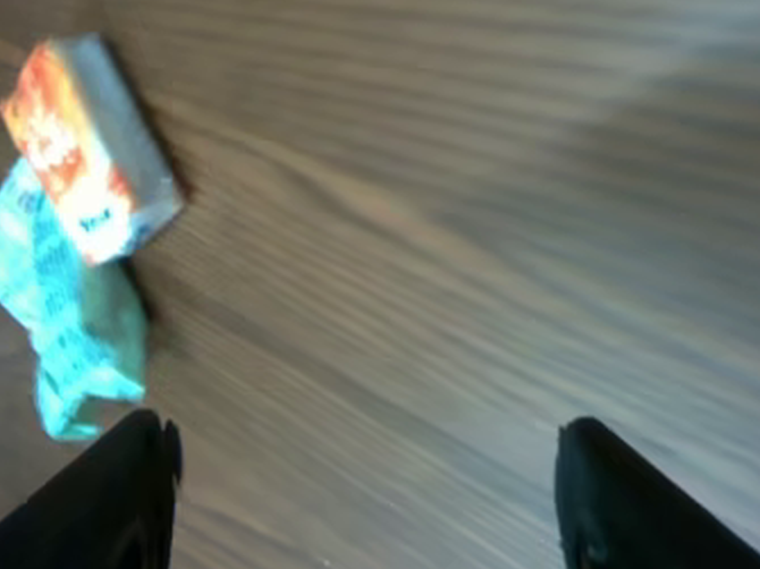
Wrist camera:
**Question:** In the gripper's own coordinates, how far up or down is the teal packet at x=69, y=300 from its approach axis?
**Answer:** down 9.2 cm

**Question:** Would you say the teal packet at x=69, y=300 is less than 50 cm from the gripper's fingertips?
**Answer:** yep

